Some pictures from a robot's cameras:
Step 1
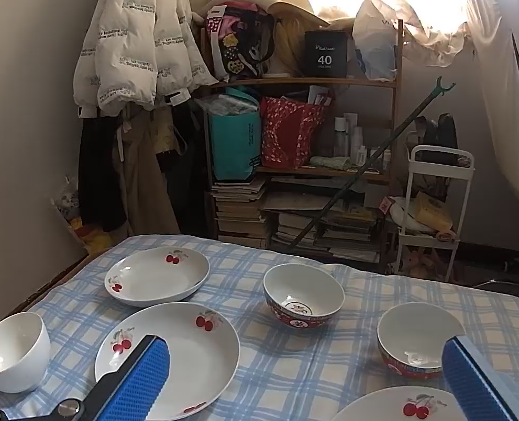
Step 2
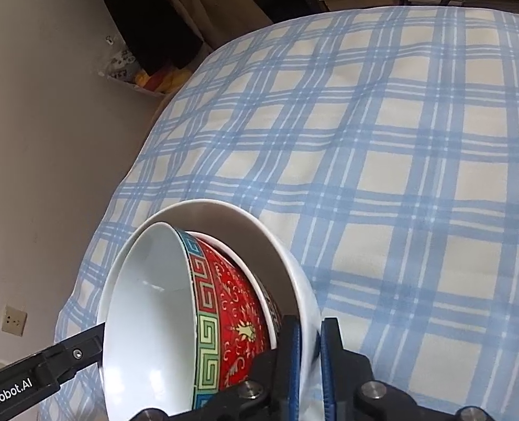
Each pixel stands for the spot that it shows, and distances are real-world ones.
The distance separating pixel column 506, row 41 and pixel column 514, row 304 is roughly 210 mm.
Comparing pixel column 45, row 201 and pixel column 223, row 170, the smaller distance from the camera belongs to pixel column 223, row 170.
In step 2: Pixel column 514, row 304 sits 107 mm from the camera.
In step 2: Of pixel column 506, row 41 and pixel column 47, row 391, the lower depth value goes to pixel column 47, row 391.
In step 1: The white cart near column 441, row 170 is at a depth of 784 mm.
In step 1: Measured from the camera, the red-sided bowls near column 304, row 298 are 464 mm away.
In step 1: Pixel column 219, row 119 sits 1078 mm from the camera.
